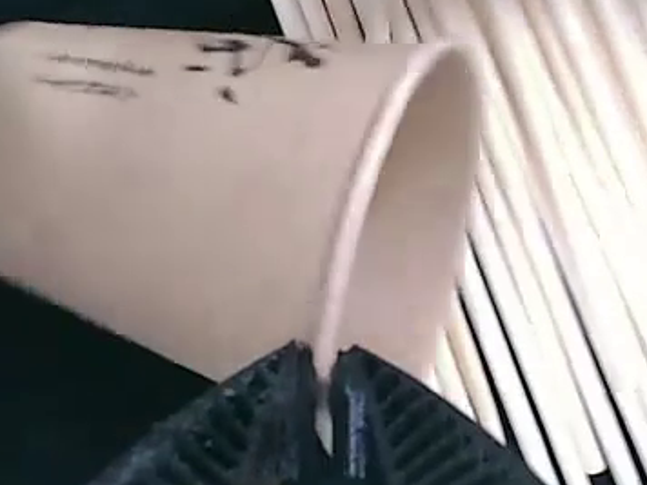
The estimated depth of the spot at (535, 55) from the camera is 7.8 inches.
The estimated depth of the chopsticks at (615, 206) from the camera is 8.0 inches.
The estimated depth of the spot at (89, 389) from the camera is 8.2 inches.
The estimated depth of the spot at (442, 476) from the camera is 4.0 inches.
